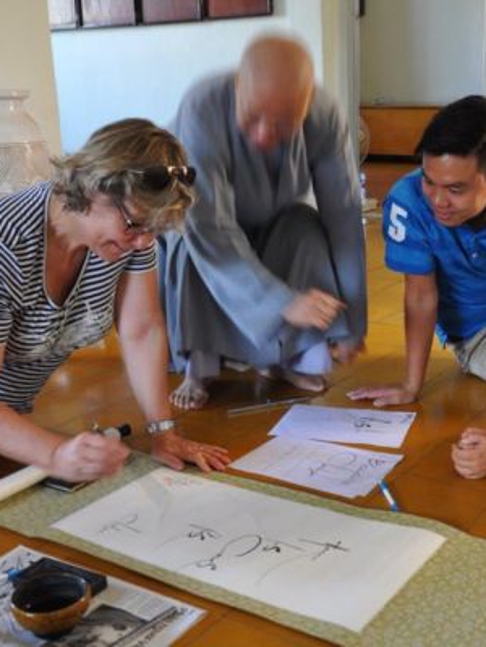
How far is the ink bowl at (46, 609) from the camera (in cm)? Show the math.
Edges: (10, 599), (92, 599)
Physical size ≈ 11.2 cm
Size in pixels = 92 − 10 = 82 px
Focal length ≈ 870 px
Distance from the camera = focal length × physical size / size in pixels = 870 × 11.2 / 82 = 118.8 cm
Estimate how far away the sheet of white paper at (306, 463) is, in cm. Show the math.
Edges: (245, 455), (385, 478)
Physical size ≈ 29.3 cm
Size in pixels = √((385 − 245)² + (478 − 455)²) = 142 px
Distance from the camera = focal length × physical size / size in pixels = 870 × 29.3 / 142 = 179.5 cm
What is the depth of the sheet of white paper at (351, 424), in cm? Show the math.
Edges: (277, 421), (409, 431)
Physical size ≈ 30.6 cm
Size in pixels = √((409 − 277)² + (431 − 421)²) = 132 px
Distance from the camera = focal length × physical size / size in pixels = 870 × 30.6 / 132 = 201.7 cm
